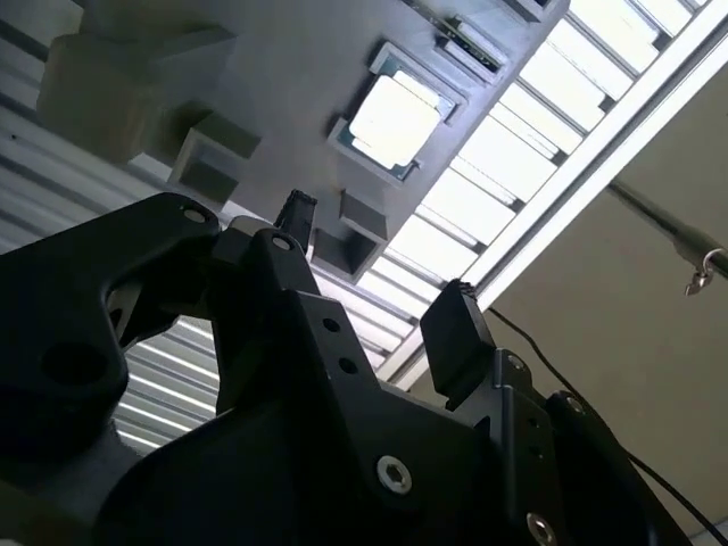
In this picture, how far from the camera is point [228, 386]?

9.2 centimeters

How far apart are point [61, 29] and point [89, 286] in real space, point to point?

25.6 centimeters

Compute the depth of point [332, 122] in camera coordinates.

27.1 centimeters

